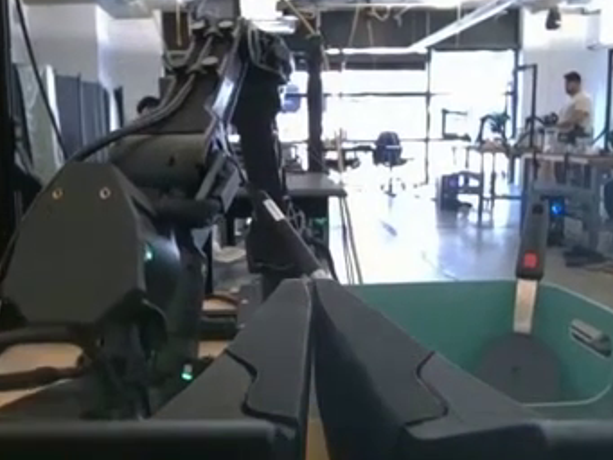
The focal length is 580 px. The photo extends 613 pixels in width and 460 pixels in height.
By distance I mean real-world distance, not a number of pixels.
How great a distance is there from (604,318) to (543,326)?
0.251ft

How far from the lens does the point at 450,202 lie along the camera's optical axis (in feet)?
16.803

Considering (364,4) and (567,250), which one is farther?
(364,4)

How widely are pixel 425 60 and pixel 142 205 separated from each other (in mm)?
5219

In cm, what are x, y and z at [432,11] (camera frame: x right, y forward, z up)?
(112.8, 526.4, 198.0)

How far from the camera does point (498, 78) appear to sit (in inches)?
206.13

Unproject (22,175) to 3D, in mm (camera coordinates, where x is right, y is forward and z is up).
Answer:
(-359, 704, 69)

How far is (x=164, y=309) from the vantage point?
0.963 ft

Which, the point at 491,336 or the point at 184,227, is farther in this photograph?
the point at 491,336

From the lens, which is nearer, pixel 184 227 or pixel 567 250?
pixel 184 227

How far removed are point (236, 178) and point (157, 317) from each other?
4.17 inches

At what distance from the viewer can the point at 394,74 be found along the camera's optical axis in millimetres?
5139

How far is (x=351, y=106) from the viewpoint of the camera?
510.7cm

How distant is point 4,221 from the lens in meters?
0.709

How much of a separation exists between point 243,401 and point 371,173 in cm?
509.4

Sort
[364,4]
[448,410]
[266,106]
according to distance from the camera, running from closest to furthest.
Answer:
[448,410] < [266,106] < [364,4]

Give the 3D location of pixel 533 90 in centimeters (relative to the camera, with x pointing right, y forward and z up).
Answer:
(193.2, 509.0, 120.2)

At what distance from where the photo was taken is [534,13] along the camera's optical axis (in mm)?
5170

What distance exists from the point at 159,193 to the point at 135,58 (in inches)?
210.95

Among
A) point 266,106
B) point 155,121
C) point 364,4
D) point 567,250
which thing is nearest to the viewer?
point 155,121

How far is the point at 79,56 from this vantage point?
16.628 feet

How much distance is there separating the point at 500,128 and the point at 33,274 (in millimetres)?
5234

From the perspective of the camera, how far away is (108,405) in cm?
26.7
